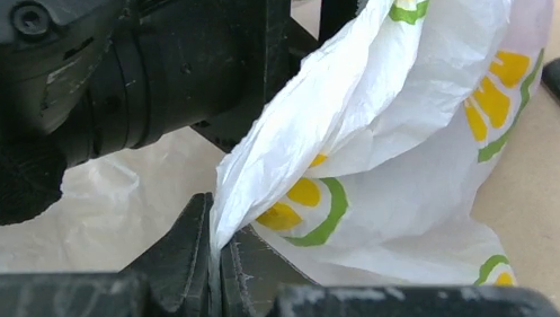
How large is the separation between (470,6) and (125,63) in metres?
0.103

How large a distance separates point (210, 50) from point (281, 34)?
0.075 feet

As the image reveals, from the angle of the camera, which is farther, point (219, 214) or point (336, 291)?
point (219, 214)

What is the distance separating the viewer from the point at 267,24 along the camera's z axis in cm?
14.8

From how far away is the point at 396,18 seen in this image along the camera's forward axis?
0.133 metres

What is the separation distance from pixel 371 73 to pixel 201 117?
59 mm

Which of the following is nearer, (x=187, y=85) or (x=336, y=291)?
(x=336, y=291)

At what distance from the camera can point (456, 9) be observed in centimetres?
14.9

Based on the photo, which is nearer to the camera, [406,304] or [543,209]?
[406,304]

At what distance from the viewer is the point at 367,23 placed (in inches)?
5.12

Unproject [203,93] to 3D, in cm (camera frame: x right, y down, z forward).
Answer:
(-2.5, -2.1, 15.3)

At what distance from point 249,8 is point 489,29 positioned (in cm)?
7.4

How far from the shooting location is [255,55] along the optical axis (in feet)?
0.510

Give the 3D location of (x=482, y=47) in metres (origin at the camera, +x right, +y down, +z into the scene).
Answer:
(0.062, -0.034, 0.156)

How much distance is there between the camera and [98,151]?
14.0cm

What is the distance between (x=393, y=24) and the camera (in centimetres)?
13.3

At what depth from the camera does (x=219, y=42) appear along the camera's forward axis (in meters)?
0.151

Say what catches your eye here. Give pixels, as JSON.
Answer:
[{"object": "bag", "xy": [411, 71]}]
